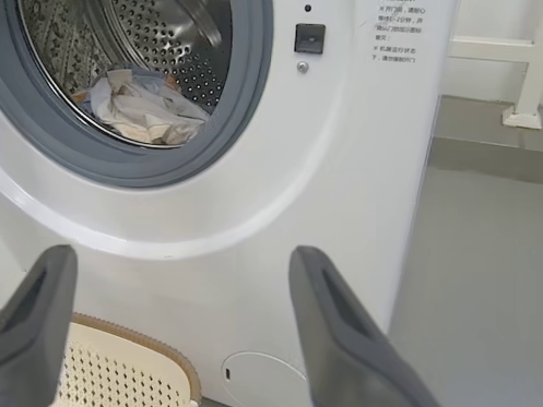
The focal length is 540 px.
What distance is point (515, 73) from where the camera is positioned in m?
1.188

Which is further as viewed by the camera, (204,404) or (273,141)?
(204,404)

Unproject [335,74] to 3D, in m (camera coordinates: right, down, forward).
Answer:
(0.045, -0.095, 0.404)

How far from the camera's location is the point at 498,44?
1122mm

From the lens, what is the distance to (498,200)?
1098mm

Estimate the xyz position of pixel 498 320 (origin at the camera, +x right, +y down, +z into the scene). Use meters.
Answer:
(0.304, 0.159, 0.817)

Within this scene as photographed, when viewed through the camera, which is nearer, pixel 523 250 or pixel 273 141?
pixel 273 141

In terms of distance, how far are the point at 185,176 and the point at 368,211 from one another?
0.166 metres

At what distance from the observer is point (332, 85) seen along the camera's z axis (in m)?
0.409

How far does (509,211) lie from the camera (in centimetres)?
106.7

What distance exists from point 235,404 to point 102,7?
0.578 meters

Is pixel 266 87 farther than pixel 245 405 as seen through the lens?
No

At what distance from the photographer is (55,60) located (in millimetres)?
658

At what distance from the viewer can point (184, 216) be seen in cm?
52.2

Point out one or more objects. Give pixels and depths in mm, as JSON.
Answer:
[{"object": "drum", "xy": [133, 0], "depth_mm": 760}]

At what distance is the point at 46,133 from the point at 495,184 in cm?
90.7

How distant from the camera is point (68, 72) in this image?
2.263 feet

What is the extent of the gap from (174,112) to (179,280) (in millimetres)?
209
